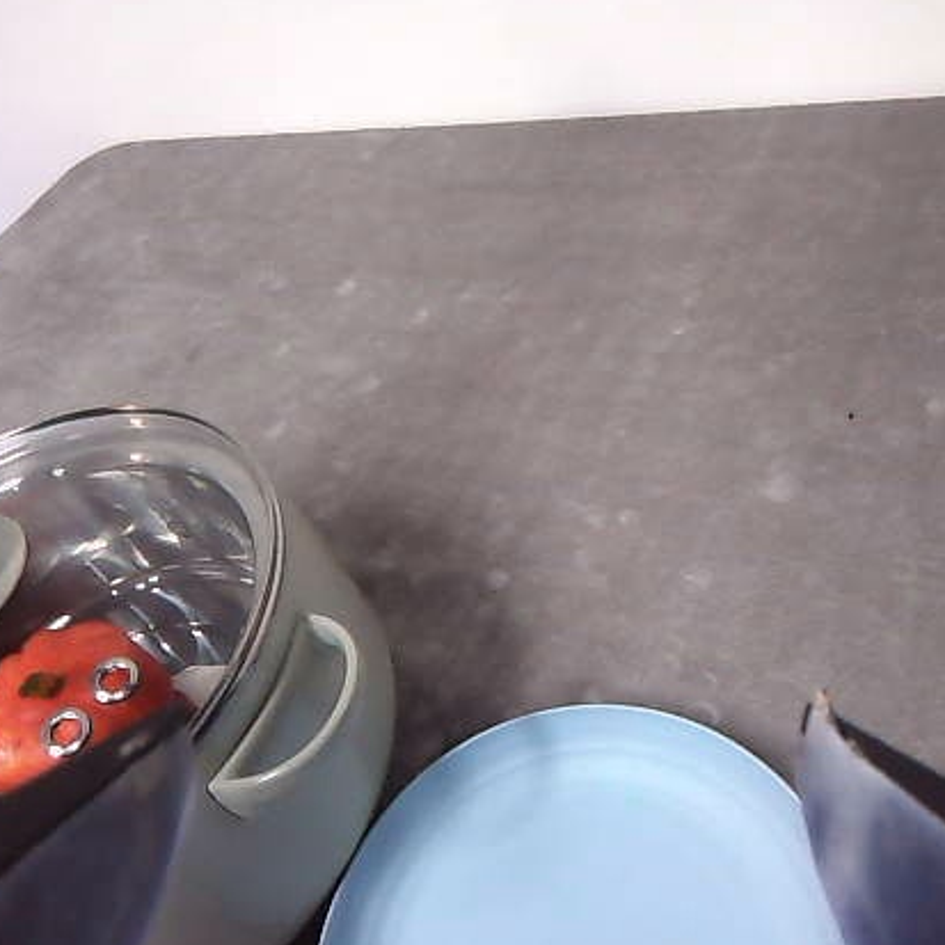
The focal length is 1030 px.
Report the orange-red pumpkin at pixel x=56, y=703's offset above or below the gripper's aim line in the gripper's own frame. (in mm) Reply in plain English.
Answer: Shift 135 mm down.
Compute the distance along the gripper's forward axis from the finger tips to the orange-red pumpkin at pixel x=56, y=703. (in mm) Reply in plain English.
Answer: 235 mm along the approach axis.
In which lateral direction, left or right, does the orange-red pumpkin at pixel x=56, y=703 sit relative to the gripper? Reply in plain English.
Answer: Left, I think.
